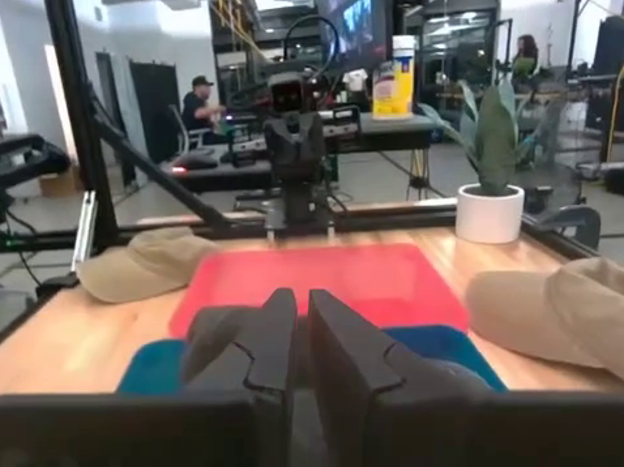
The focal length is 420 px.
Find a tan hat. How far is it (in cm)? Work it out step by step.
Pixel: (137, 271)
Edge pixels: (82, 285), (213, 244)
Size in the image = sqrt((213 - 82)^2 + (285 - 244)^2) = 137 px
True size ≈ 18.3 cm
Distance = focal length * true size / size in the image = 420 * 18.3 / 137 = 56.1 cm
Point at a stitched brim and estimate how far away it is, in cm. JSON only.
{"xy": [514, 321], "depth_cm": 40.7}
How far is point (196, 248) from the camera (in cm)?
58.9
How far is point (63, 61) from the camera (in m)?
0.665
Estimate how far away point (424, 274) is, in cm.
45.5
